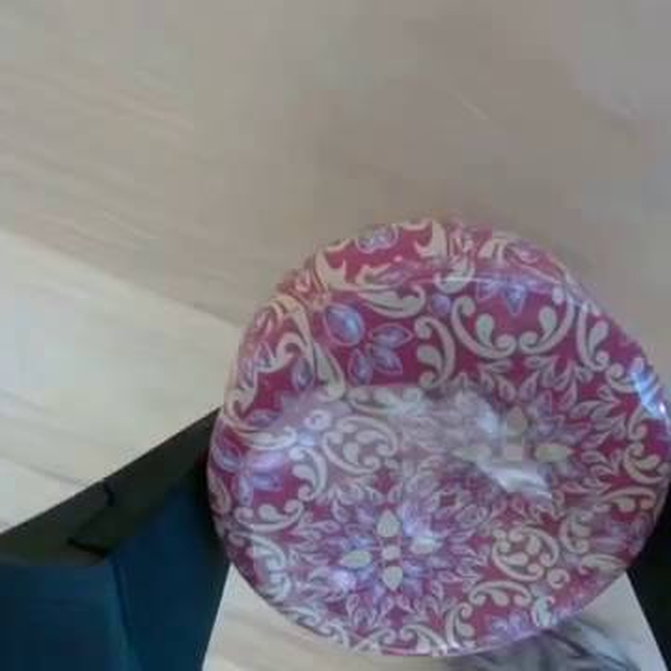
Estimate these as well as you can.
I'm about to grab the red patterned disc. How wide is it, in inches? Tell me briefly.
The red patterned disc: about 2.4 inches.

